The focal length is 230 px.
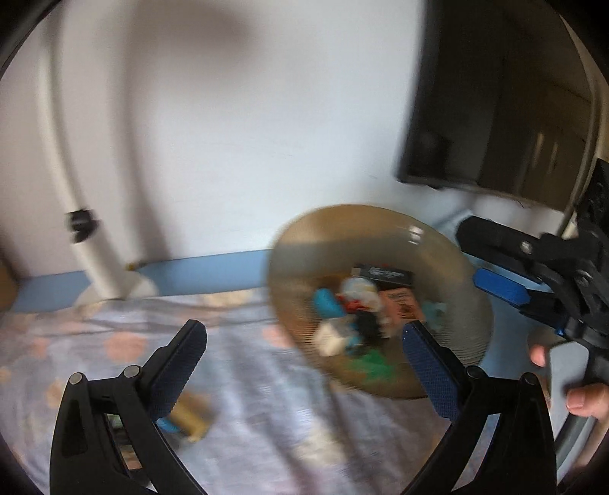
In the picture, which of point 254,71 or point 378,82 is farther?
point 378,82

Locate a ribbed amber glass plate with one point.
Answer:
(472, 289)

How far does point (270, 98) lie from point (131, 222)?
23.8 centimetres

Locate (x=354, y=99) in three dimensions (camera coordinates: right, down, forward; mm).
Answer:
(61, -180, 222)

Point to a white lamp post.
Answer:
(99, 263)

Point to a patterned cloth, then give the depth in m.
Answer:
(267, 411), 0.183 m

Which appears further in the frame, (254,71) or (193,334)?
(254,71)

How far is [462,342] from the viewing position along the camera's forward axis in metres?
0.221

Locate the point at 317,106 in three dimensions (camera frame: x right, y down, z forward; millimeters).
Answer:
(17, -166, 221)

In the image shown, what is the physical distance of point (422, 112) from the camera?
0.184 meters

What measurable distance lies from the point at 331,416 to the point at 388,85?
369 millimetres

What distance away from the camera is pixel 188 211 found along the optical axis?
27.0 centimetres

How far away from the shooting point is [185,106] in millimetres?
186

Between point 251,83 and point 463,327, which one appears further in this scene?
point 463,327

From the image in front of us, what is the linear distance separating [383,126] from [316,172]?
10.8cm

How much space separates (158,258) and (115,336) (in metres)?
0.142

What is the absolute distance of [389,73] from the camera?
0.201 meters

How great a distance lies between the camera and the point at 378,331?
23.2 cm

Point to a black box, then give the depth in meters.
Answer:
[385, 272], 0.295 meters

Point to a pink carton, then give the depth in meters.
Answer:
[404,301], 0.267 meters

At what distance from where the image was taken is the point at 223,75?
0.574 ft

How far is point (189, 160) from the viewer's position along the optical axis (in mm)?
228
